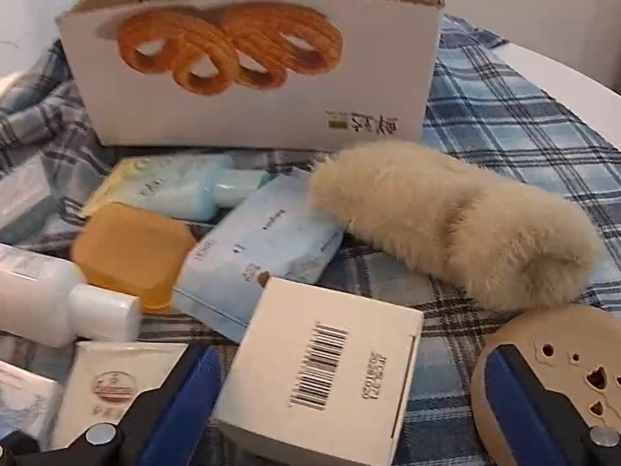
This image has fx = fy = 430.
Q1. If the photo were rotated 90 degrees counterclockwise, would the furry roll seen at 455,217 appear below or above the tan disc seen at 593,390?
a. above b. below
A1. b.

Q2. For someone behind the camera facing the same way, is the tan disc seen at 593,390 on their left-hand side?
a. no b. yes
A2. a.

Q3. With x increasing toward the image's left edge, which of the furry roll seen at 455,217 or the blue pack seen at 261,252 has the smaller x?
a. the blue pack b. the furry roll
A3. b.

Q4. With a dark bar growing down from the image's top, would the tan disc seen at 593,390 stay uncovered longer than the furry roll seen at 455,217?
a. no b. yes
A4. b.

